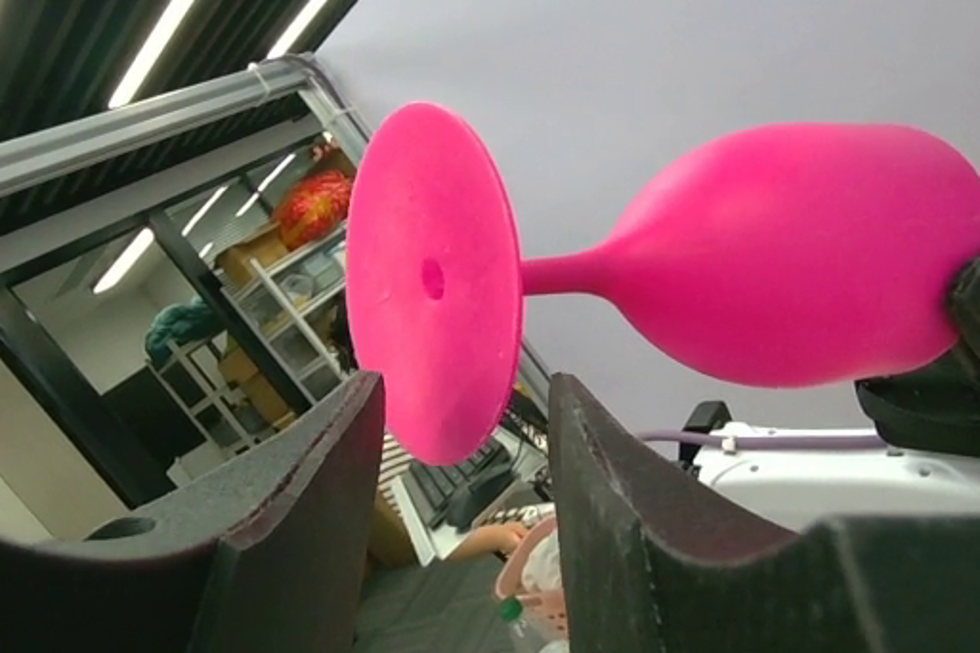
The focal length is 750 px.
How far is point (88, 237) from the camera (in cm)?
416.3
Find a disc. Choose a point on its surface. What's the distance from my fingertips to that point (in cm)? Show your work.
Where the fingertips would meet: at (464, 390), depth ~ 14.9 cm
Disc: at (432, 245), depth ~ 16.0 cm
Forward = object depth - fingertip depth = 16.0 - 14.9 = 1.1 cm
Right of the fingertips ~ -0.7 cm
Down from the fingertips ~ -3.0 cm
Total distance = sqrt(forward**2 + right**2 + down**2) = sqrt(1.1**2 + (-0.7)**2 + (-3.0)**2) = 3.3 cm
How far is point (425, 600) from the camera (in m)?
3.69
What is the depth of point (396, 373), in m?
0.17
